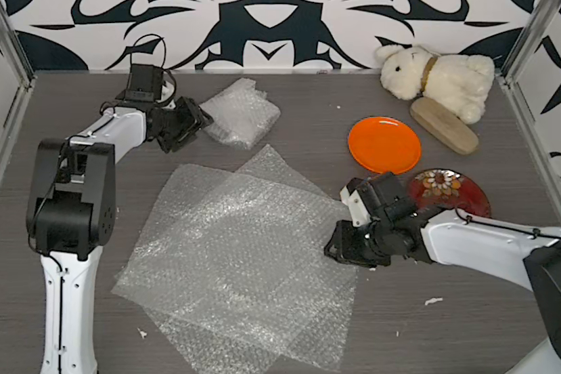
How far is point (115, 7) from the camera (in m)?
1.14
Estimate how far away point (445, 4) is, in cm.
113.8
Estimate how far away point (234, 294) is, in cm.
88.3
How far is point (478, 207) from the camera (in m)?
0.99
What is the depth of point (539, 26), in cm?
114.1
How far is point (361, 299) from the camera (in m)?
0.89
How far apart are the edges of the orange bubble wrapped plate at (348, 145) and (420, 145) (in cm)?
15.2
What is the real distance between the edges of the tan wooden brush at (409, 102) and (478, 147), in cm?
16.9
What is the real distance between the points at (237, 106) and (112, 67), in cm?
36.1
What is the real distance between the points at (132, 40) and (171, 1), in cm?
15.3
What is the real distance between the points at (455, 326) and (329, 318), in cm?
21.9
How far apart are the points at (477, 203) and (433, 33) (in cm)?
41.2
